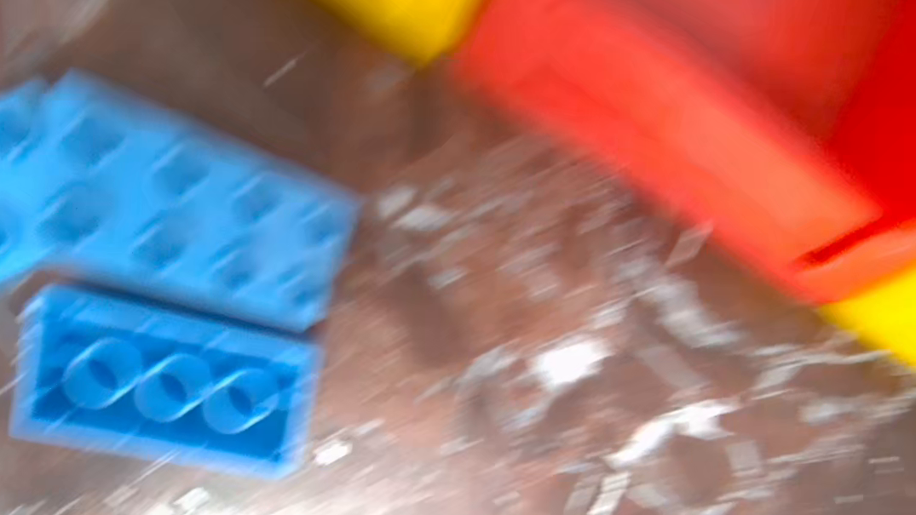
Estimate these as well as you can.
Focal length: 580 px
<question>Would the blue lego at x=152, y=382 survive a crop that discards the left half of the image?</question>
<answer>no</answer>
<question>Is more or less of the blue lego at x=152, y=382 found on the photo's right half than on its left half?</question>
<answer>less</answer>
